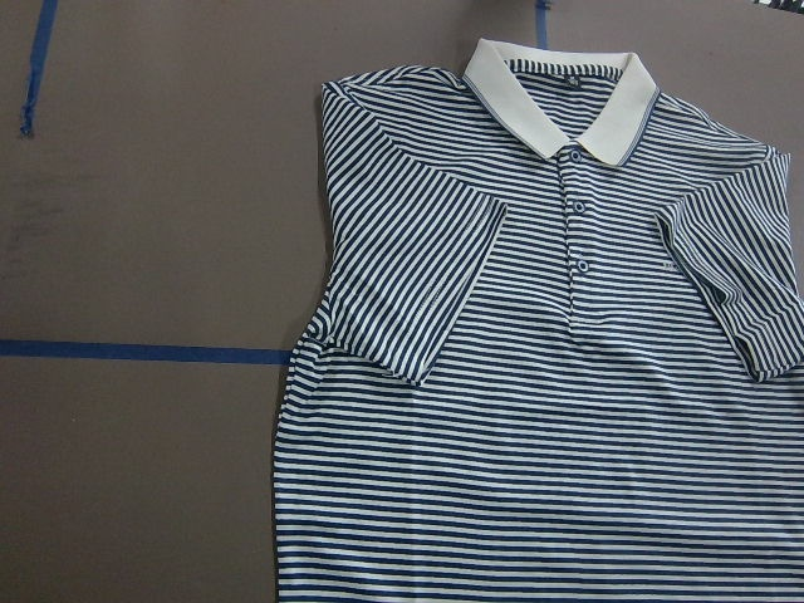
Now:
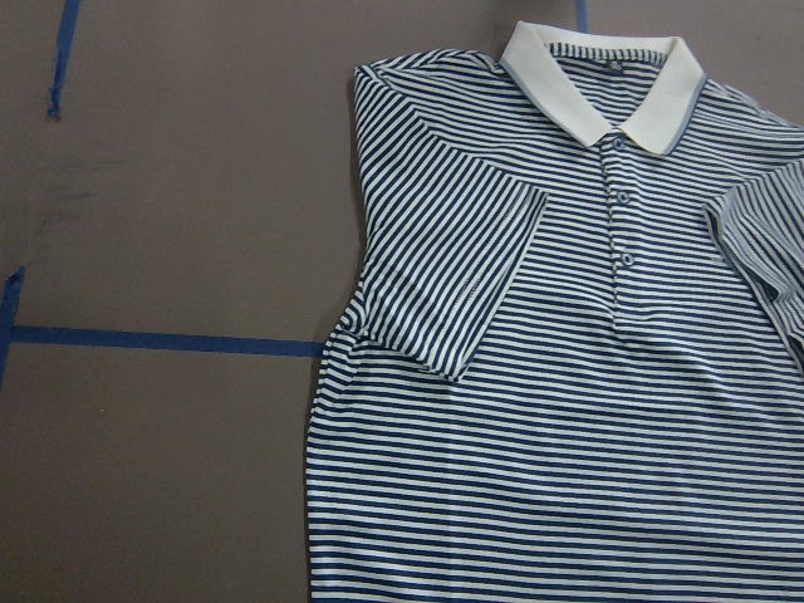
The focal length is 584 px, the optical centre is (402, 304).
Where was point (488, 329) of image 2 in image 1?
[449, 335]
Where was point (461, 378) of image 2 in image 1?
[423, 382]
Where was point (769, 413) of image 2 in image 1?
[716, 410]
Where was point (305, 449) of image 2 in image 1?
[273, 453]
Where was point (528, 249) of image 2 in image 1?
[488, 257]
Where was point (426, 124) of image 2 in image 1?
[391, 139]
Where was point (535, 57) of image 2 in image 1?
[496, 73]
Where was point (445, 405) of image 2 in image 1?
[408, 408]
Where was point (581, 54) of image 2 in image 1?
[540, 70]
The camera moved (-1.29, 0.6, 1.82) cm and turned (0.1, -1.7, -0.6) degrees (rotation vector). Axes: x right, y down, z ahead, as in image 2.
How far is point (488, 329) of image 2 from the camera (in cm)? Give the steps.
Same point in image 1: (449, 335)
Lens distortion: small
Corrected for the turn = (449, 335) rotated by (-0.1, 1.7, 0.6) degrees = (466, 337)
Shift in x = 466 - 488 = -22 px
Pixels from centre = 466 - 402 = 64 px
Depth = (focal length * move right - pixels from centre * move ahead) / shift = (584 * (-1.29) - 64 * 1.82) / (-22) = (-753.36 - 116.48) / (-22) = -869.84 / (-22) = 39.5 cm
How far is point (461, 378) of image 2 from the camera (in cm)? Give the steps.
Same point in image 1: (423, 382)
Lens distortion: small
Corrected for the turn = (423, 382) rotated by (-0.1, 1.7, 0.6) degrees = (440, 383)
Shift in x = 440 - 461 = -21 px
Pixels from centre = 440 - 402 = 38 px
Depth = (focal length * move right - pixels from centre * move ahead) / shift = (584 * (-1.29) - 38 * 1.82) / (-21) = (-753.36 - 69.16) / (-21) = -822.52 / (-21) = 39.2 cm
